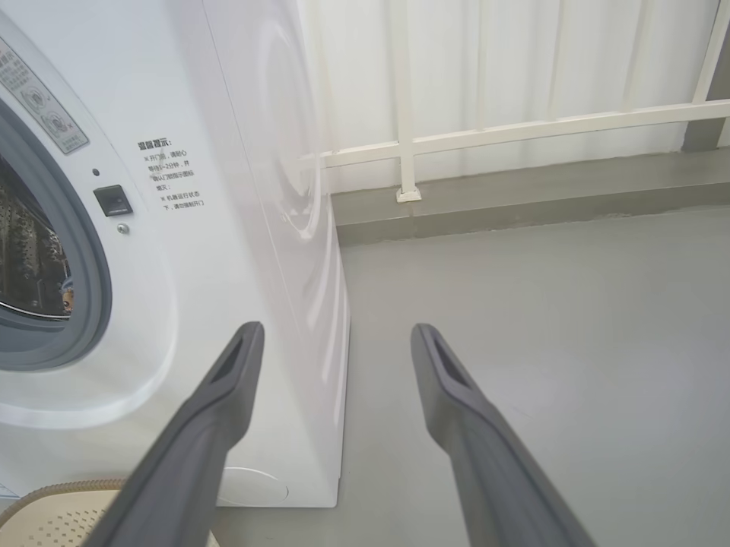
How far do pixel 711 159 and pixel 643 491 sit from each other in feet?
3.900

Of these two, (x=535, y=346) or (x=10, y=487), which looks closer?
(x=10, y=487)

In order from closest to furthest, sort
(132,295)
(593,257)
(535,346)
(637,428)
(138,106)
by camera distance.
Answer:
1. (138,106)
2. (132,295)
3. (637,428)
4. (535,346)
5. (593,257)

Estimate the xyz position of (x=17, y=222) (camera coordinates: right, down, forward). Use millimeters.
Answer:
(-619, -95, 598)

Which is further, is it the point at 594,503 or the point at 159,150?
the point at 594,503

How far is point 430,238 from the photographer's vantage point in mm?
1180

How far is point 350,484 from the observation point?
53.5cm

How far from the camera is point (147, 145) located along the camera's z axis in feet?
0.758

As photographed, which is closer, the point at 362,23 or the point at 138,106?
the point at 138,106

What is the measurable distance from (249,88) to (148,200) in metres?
0.129

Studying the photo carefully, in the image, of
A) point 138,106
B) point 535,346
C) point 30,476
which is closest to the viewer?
point 138,106

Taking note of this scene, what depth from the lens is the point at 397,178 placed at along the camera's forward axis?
1.307 m

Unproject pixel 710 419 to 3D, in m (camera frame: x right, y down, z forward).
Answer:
(0.517, 0.219, 0.571)

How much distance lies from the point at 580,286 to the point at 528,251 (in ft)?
0.606

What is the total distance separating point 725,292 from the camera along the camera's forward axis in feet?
2.673

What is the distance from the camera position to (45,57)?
8.16 inches

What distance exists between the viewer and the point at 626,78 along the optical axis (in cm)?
113.6

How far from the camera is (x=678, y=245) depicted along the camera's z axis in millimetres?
989

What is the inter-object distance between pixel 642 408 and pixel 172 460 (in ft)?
2.430

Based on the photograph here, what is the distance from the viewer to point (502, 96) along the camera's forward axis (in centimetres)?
116.3

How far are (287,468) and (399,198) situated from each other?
948mm

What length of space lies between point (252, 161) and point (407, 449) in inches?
19.31

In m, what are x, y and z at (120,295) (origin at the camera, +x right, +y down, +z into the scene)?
(-0.224, 0.019, 0.317)
